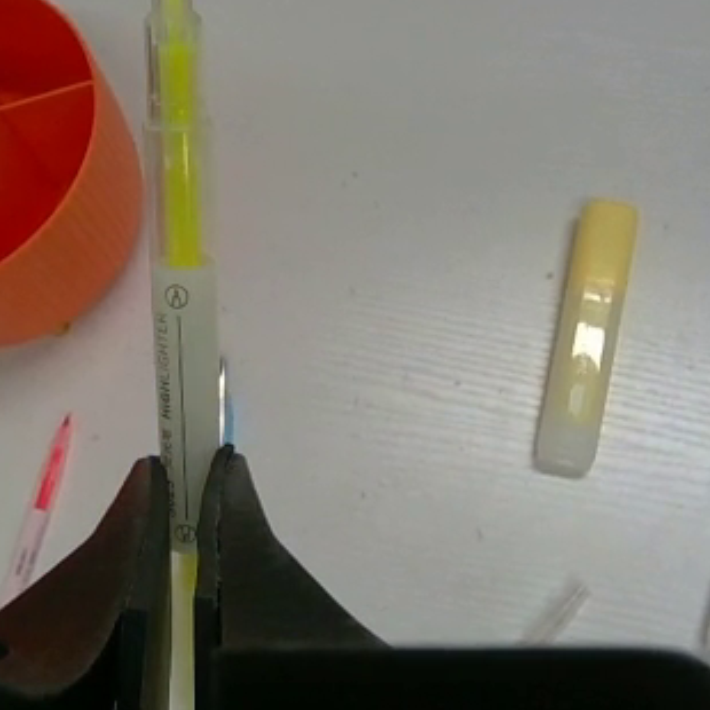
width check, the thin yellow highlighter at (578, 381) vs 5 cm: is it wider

no

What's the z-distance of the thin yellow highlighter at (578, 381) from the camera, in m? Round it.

Somewhere near 0.37 m.

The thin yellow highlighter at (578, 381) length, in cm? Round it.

Around 12 cm, longest side.

